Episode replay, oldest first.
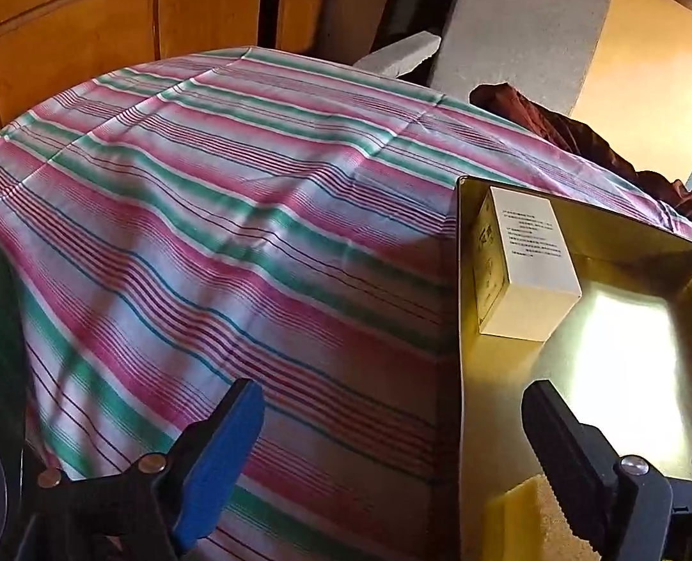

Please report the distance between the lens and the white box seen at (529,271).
208 millimetres
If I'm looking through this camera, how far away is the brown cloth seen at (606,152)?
476 millimetres
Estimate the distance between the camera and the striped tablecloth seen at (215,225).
287 millimetres
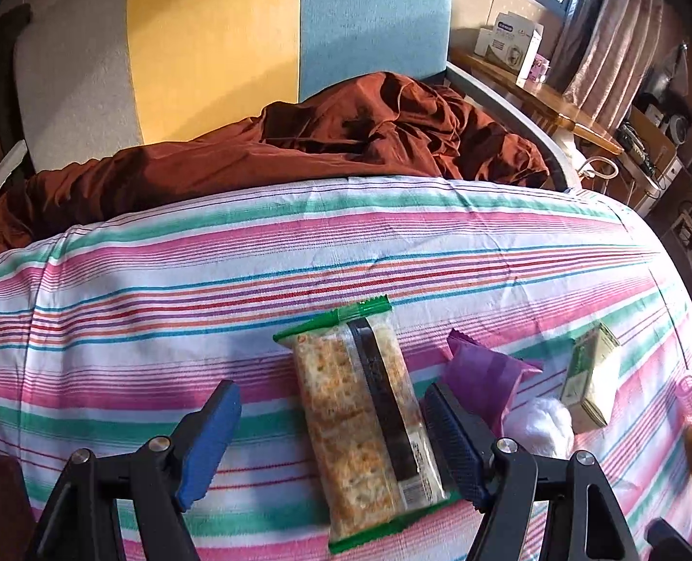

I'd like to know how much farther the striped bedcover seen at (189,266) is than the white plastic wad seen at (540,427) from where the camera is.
56 millimetres
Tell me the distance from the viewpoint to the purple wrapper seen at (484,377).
125 millimetres
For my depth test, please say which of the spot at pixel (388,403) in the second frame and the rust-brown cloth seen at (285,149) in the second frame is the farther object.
The rust-brown cloth seen at (285,149) in the second frame
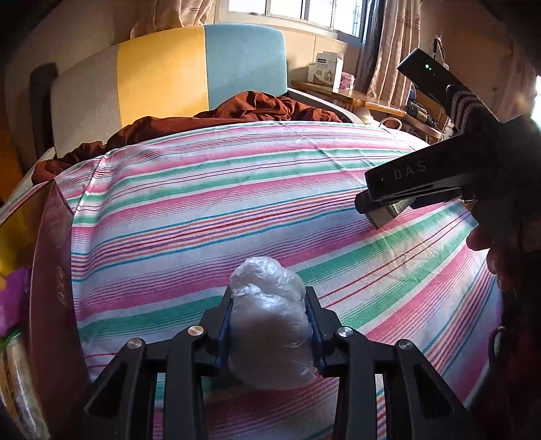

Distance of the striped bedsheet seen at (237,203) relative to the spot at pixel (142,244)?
97 millimetres
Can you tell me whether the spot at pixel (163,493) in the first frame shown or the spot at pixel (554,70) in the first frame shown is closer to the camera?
The spot at pixel (163,493) in the first frame shown
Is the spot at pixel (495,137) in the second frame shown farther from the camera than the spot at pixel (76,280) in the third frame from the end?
Yes
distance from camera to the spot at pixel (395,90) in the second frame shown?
335 millimetres
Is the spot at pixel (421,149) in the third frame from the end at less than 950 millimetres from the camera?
Yes
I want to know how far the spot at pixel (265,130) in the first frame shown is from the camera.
393 millimetres
